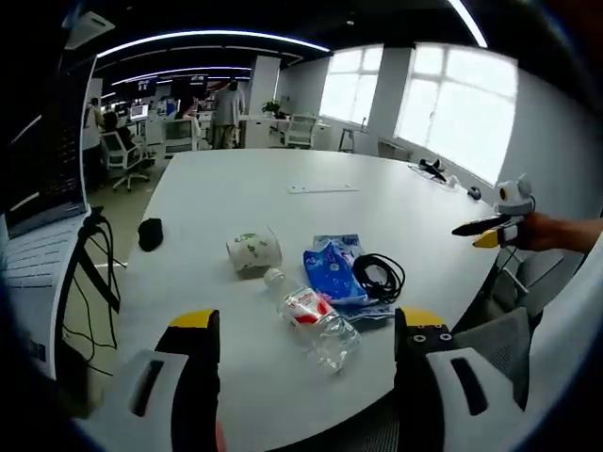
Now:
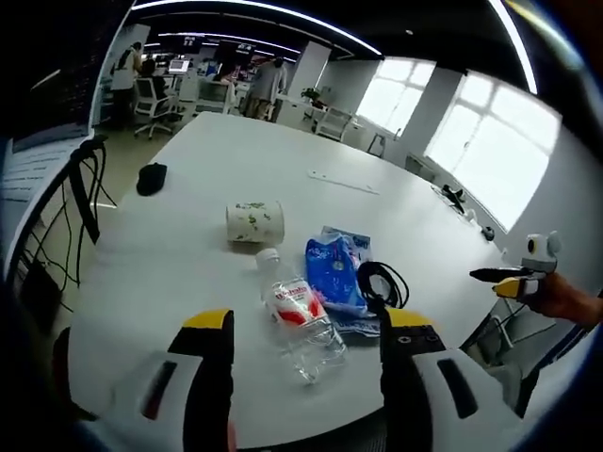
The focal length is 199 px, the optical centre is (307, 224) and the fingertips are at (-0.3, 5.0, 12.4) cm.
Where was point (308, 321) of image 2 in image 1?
[320, 319]
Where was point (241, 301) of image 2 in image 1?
[260, 317]
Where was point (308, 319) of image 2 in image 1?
[320, 317]
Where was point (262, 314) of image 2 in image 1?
[282, 323]
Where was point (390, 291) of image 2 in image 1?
[387, 276]
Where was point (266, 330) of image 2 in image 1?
[289, 336]
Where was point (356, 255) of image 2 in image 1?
[349, 253]
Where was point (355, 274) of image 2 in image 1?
[351, 270]
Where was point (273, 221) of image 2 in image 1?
[269, 246]
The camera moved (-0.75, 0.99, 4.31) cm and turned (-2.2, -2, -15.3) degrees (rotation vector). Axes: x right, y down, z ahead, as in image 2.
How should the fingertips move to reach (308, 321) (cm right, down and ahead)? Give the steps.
Match in image 1: (320, 319)
Lens distortion: small
Corrected for the turn = (320, 319) rotated by (2.2, 2, 15.3) degrees = (302, 311)
Shift in y = 311 - 321 = -10 px
Pixels from centre = 311 - 224 = 87 px
Depth = (focal length × move down - pixels from centre × move ahead) / shift = (199 × 0.99 - 87 × 4.31) / (-10) = (197.01 - 374.97) / (-10) = -177.96 / (-10) = 17.8 cm
Right of the camera ≈ 0.1 cm
Down from the camera ≈ 9.5 cm
Offset = (right, down, depth) - fingertips = (0.1, 9.5, 17.8) - (-0.3, 5.0, 12.4) = (0.4, 4.5, 5.4) cm
Between the fingers? no
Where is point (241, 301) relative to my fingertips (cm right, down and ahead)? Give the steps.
Match in image 1: (260, 317)
Lens distortion: small
Corrected for the turn = (260, 317) rotated by (2.2, 2, 15.3) degrees = (247, 293)
Shift in y = 293 - 301 = -8 px, too small to triangulate
Estimated depth ≈ 22.8 cm
Right of the camera ≈ -8.3 cm
Down from the camera ≈ 9.8 cm
Offset = (right, down, depth) - fingertips = (-8.3, 9.8, 22.8) - (-0.3, 5.0, 12.4) = (-8.0, 4.8, 10.4) cm
Between the fingers? no
